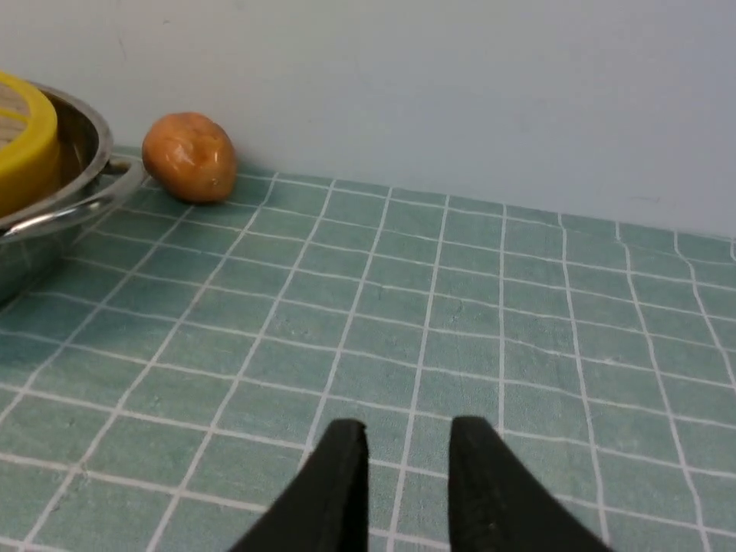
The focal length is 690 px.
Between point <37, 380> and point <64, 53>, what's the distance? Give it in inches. Estimated: 12.8 in.
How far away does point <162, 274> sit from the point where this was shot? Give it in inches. Approximately 17.8 in.
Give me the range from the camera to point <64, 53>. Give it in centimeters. Roughly 57.1 cm from the viewpoint.
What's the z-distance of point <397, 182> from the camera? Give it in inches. Its depth is about 23.1 in.
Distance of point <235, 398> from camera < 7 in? nope
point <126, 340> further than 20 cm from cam yep
